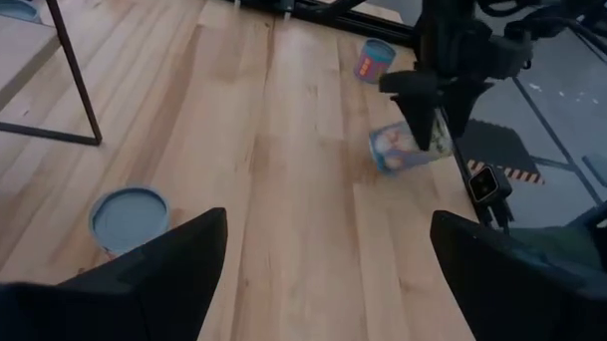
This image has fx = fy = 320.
Tell which is farther away: the surface at <92, 258> or the surface at <492, 305>. Answer in JSON. -> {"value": "surface at <92, 258>"}
Tell which is farther away: the surface at <266, 7> or the surface at <95, 198>. Answer in JSON. -> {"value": "surface at <266, 7>"}
Tell which is farther away: the surface at <433, 289> or the surface at <20, 237>. Answer in JSON. -> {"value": "surface at <433, 289>"}
depth from camera for the surface at <192, 152>
I need it in mm. Answer in JSON. -> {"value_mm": 414}
Estimate how far the surface at <92, 258> lies from the surface at <492, 305> in the physical scene. I need it in mm. Answer in JSON. -> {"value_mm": 342}
